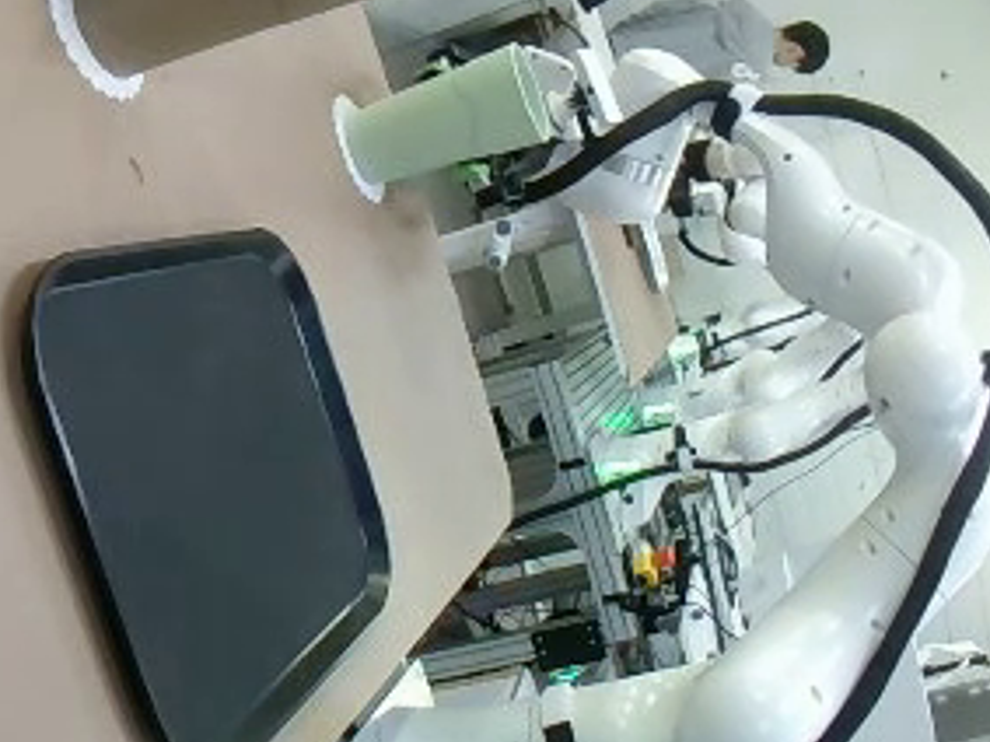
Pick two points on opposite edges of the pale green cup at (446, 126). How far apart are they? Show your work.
Physical span: about 7.1 cm
Opposite edges: (434, 80), (456, 161)
Span in the image = sqrt((456 - 434)^2 + (161 - 80)^2) = 84 px
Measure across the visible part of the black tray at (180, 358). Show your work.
Physical span: about 26.1 cm
Opposite edges: (141, 247), (289, 710)
Span in the image = sqrt((289 - 141)^2 + (710 - 247)^2) = 486 px
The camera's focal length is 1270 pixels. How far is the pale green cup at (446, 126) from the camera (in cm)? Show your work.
Depth = focal length * physical span / span in the image = 1270 * 7.1 / 84 = 107.3 cm
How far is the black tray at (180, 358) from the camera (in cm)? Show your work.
Depth = focal length * physical span / span in the image = 1270 * 26.1 / 486 = 68.2 cm
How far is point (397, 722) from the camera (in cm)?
117.8
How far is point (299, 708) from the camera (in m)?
0.709
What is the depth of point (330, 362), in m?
0.847
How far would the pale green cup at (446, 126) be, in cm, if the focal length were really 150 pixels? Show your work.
Depth = focal length * physical span / span in the image = 150 * 7.1 / 84 = 12.7 cm
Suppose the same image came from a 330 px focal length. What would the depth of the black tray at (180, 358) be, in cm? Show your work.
Depth = focal length * physical span / span in the image = 330 * 26.1 / 486 = 17.7 cm
